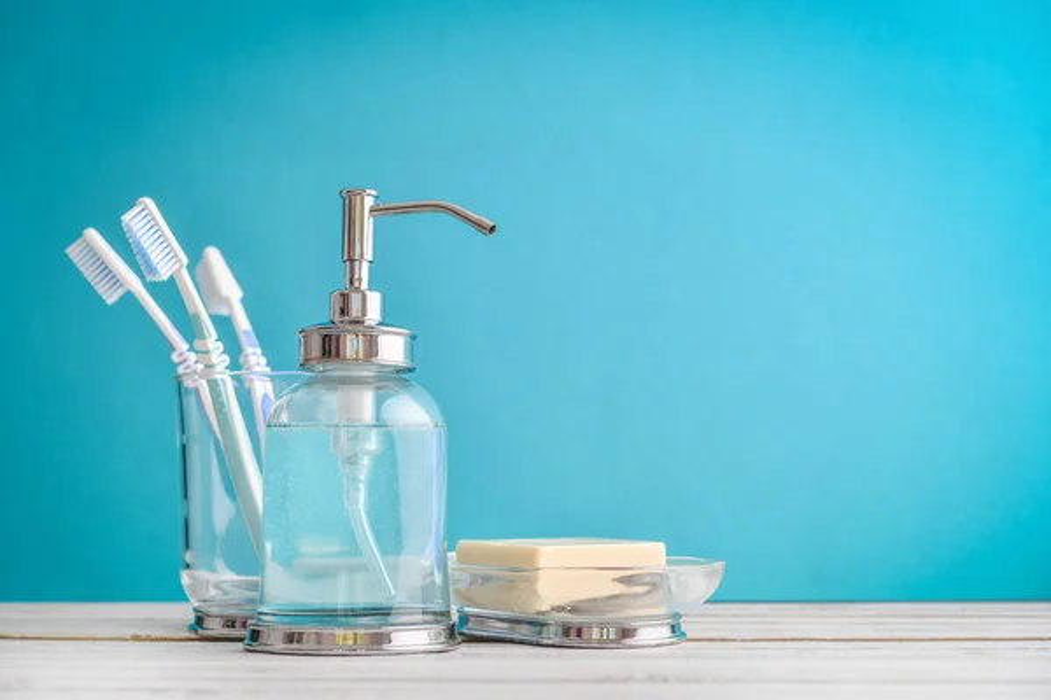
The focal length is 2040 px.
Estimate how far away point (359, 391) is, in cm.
77.5
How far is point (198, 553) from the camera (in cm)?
84.9
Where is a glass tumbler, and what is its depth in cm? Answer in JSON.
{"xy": [219, 510], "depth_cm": 84.6}
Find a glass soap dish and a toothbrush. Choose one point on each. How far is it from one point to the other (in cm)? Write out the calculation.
Glass soap dish: at (582, 601), depth ≈ 81.6 cm
Toothbrush: at (209, 352), depth ≈ 83.9 cm
Difference across the image ≈ 18.2 cm
Depth difference = 83.9 - 81.6 = 2.3 cm
Total distance = √(difference across the image² + depth difference²) = √(18.2² + 2.3²) = 18.3 cm
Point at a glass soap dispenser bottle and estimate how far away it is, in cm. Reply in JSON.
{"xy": [354, 480], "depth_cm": 76.6}
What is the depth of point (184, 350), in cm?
84.6
